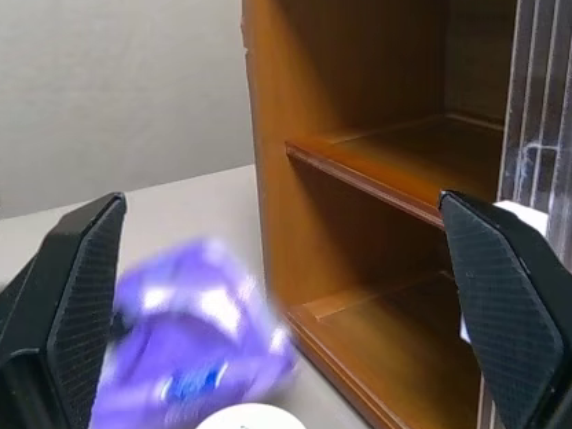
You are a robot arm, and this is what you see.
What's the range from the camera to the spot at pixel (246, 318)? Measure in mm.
Approx. 324 mm
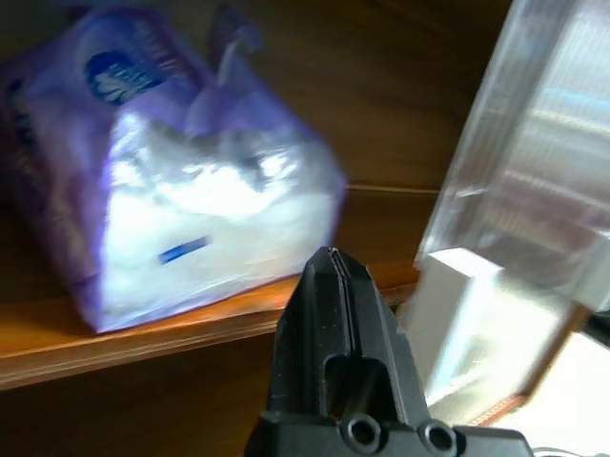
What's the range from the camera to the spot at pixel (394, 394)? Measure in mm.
Approx. 66 mm
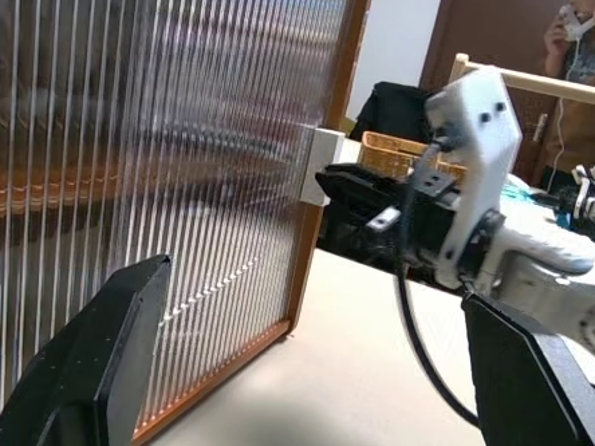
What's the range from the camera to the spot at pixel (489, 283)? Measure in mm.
Approx. 306 mm
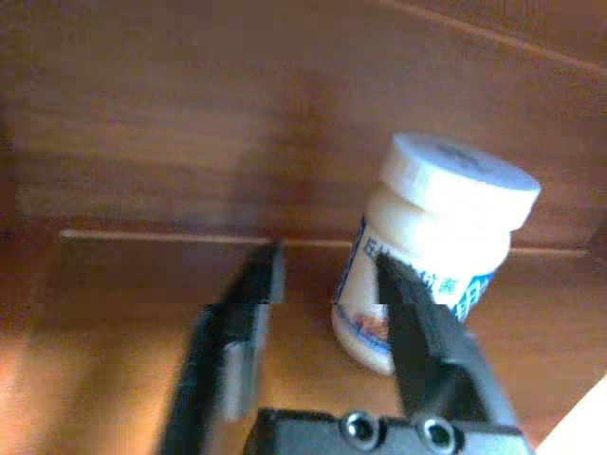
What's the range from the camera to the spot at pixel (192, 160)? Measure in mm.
Approx. 204 mm
